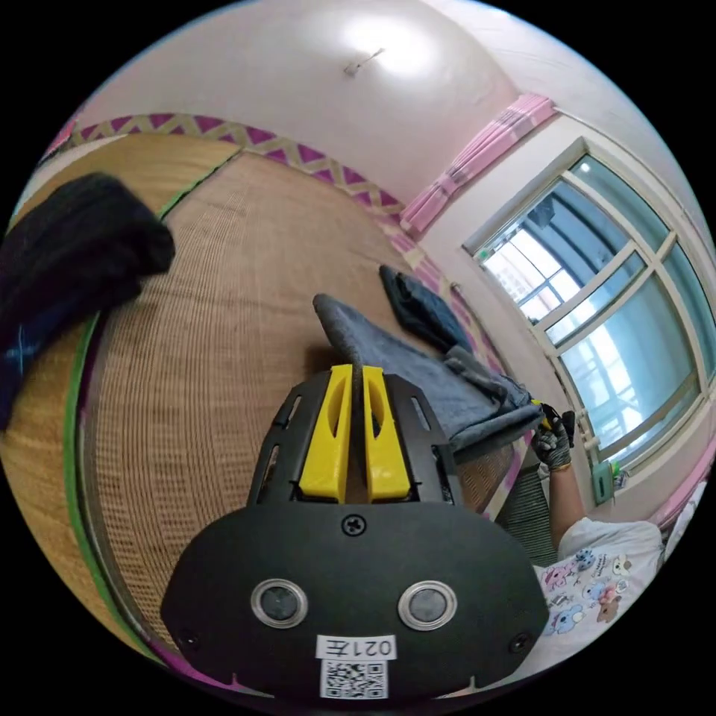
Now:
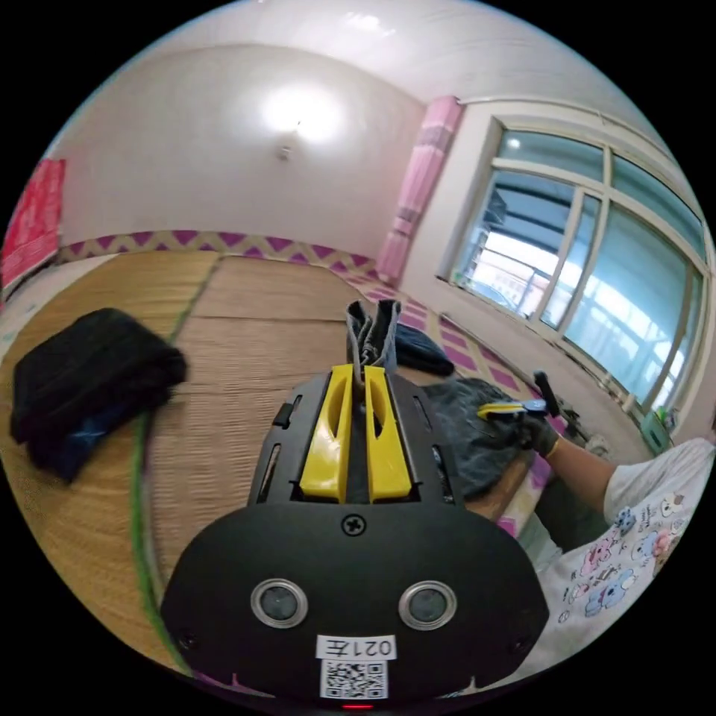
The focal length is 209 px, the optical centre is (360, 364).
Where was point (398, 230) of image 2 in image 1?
[441, 186]
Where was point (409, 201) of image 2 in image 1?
[463, 164]
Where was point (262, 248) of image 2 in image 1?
[288, 154]
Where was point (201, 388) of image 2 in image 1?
[183, 287]
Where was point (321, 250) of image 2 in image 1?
[351, 176]
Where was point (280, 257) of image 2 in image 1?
[306, 169]
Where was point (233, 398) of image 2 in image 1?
[227, 311]
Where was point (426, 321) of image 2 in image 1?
[439, 284]
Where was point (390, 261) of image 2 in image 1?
[420, 212]
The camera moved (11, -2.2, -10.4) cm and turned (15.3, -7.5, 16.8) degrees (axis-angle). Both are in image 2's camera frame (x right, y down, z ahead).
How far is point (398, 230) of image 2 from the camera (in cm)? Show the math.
Same point in image 1: (441, 186)
Lens distortion: too large to triangulate
Estimated depth ≈ 185.8 cm
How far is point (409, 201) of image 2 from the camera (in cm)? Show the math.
Same point in image 1: (463, 164)
Lens distortion: too large to triangulate
Estimated depth ≈ 167.9 cm
